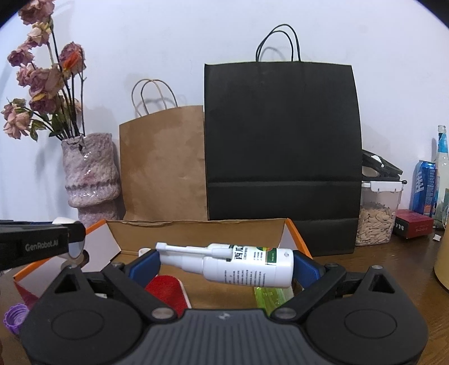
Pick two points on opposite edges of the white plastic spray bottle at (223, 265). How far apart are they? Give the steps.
Physical size ≈ 2.5 cm
Opposite edges: (222, 282), (225, 244)
Size in the image = √((225 - 222)² + (282 - 244)²) = 38 px
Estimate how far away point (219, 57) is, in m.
0.372
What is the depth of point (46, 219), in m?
0.565
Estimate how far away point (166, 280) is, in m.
0.238
